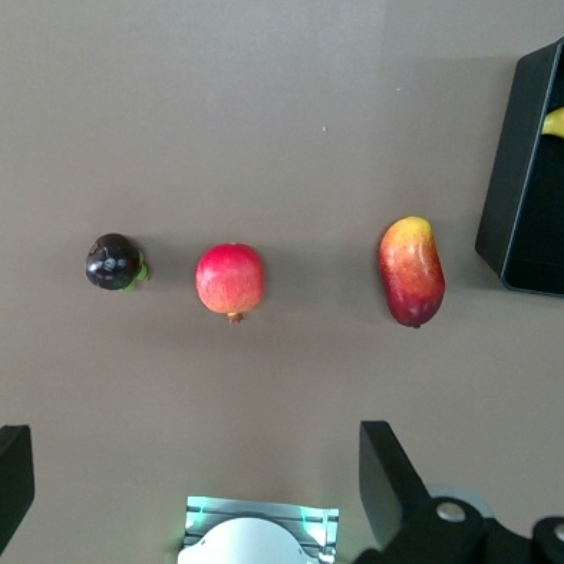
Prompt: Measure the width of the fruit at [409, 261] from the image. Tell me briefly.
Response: The width across the fruit at [409, 261] works out to 0.061 m.

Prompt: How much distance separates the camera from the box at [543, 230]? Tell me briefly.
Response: From the viewpoint of this photo, the box at [543, 230] is 0.620 m away.

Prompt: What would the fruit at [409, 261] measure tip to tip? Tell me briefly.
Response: The physical length of the fruit at [409, 261] comes to roughly 0.112 m.

